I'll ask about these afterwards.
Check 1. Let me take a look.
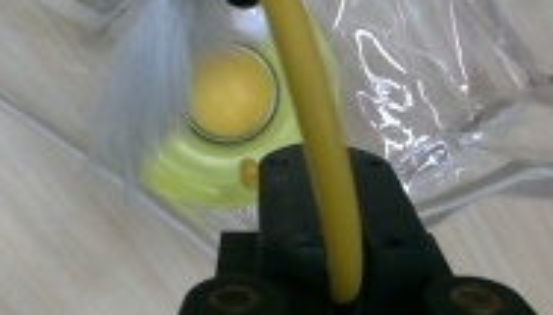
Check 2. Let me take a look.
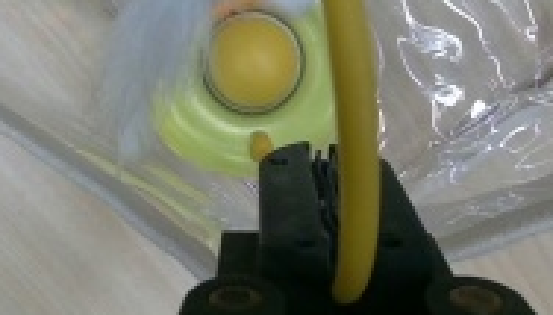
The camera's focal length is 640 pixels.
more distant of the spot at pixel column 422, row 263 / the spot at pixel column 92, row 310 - the spot at pixel column 92, row 310
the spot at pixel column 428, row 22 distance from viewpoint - 12.3 inches
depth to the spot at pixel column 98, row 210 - 12.1 inches
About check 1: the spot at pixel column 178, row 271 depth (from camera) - 15.4 inches
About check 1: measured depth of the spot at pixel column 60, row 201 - 14.5 inches
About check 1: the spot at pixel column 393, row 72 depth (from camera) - 15.4 inches
